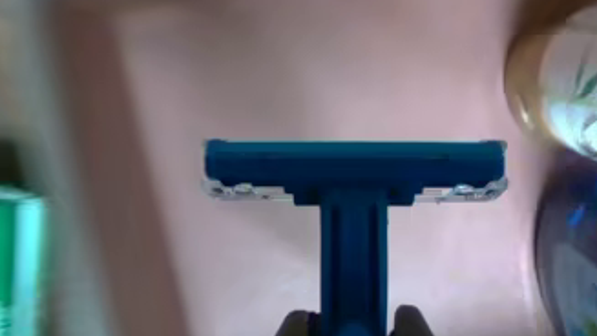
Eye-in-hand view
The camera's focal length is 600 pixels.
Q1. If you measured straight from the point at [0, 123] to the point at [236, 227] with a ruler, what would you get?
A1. 8.2 centimetres.

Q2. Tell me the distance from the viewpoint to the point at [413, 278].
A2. 21.3 centimetres.

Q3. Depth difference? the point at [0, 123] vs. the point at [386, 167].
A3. 11.2 centimetres.

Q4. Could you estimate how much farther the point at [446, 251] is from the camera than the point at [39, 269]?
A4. 3.1 centimetres.

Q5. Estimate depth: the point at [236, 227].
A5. 20.4 centimetres.

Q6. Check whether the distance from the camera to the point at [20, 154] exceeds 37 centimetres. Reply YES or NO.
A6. NO.

